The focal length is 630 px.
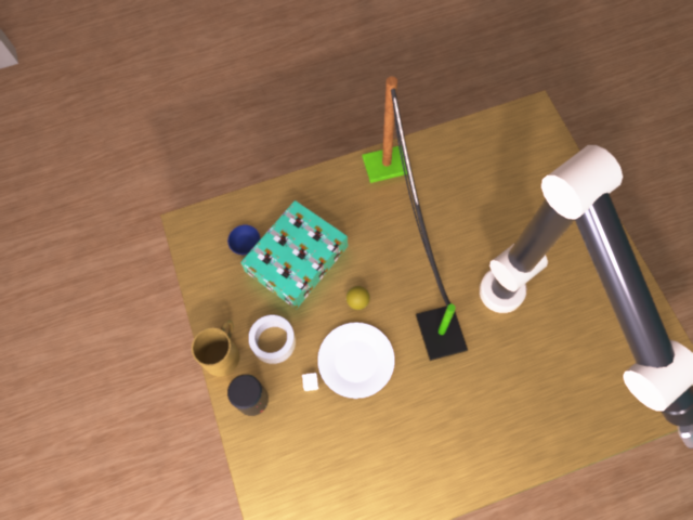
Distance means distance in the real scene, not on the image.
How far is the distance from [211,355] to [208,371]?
5.6 centimetres

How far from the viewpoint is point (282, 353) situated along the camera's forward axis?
4.691 ft

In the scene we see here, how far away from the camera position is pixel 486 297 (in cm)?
148.0

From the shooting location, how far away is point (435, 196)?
5.317ft

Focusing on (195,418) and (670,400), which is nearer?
(670,400)

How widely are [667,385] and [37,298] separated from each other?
219.0cm

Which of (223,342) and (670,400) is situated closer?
(670,400)

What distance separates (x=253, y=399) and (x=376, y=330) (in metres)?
0.33

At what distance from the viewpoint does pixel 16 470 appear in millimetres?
2171

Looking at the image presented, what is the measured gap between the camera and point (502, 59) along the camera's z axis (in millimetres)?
2759

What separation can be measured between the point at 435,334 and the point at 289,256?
388mm

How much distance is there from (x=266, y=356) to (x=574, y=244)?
796 mm

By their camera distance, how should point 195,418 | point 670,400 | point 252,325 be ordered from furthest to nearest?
point 195,418 > point 252,325 > point 670,400

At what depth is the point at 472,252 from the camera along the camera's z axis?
1.56 meters

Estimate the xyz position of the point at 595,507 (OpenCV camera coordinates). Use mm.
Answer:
(815, 811, 2077)

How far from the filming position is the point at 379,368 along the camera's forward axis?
1.45m

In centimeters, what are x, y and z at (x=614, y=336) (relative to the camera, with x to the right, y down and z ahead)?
(62.3, 17.7, 147.3)

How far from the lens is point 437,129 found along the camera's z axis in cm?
169.6

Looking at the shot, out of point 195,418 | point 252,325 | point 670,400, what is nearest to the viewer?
point 670,400

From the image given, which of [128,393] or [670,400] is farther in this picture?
[128,393]

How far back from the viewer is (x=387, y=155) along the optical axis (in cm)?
159.1

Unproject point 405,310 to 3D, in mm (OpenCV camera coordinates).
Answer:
(141, 120, 1510)

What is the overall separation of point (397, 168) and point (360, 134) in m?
1.04
